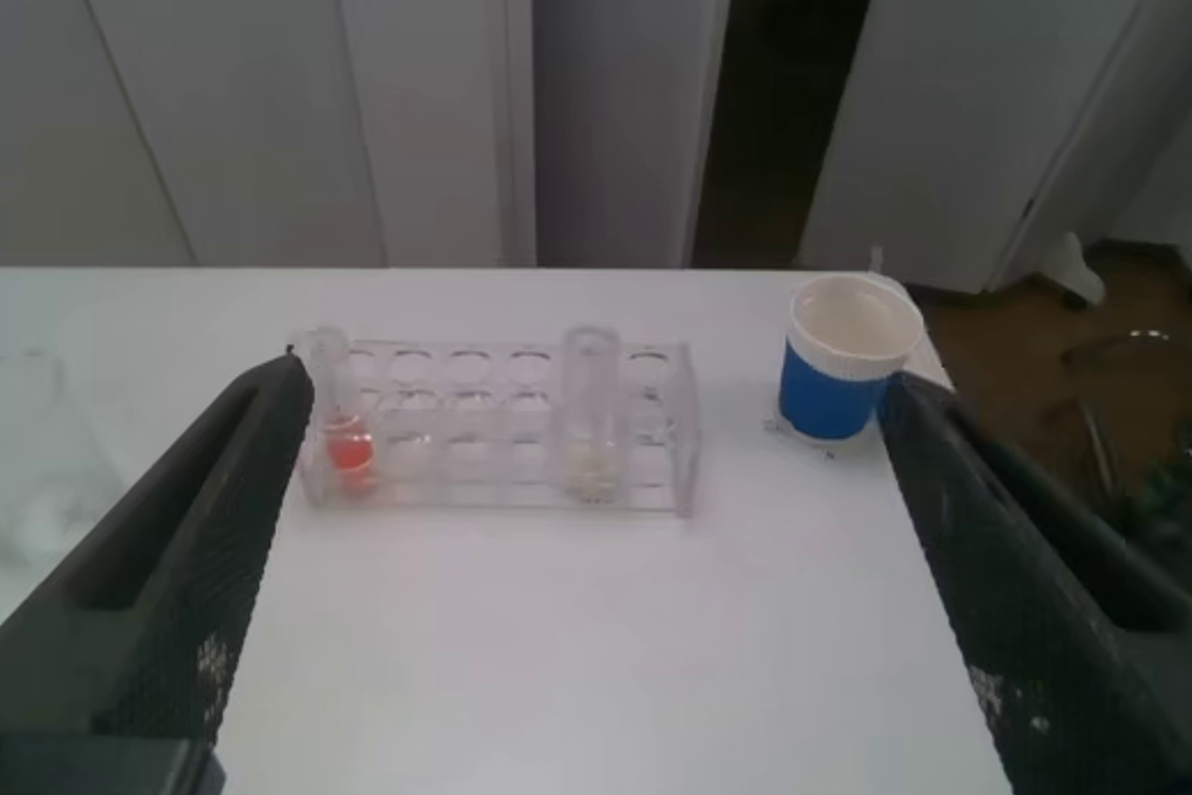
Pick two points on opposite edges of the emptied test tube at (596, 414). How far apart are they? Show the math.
Real size ≈ 3.5 cm
Opposite edges: (559, 414), (621, 414)
Size in pixels = 621 - 559 = 62 px
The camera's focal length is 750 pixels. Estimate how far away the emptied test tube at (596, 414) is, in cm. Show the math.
Depth = focal length * real size / size in pixels = 750 * 3.5 / 62 = 42.3 cm
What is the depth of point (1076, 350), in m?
1.522
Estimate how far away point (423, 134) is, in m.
1.139
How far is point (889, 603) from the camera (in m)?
0.415
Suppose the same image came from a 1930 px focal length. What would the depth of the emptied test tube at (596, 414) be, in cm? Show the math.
Depth = focal length * real size / size in pixels = 1930 * 3.5 / 62 = 109.0 cm
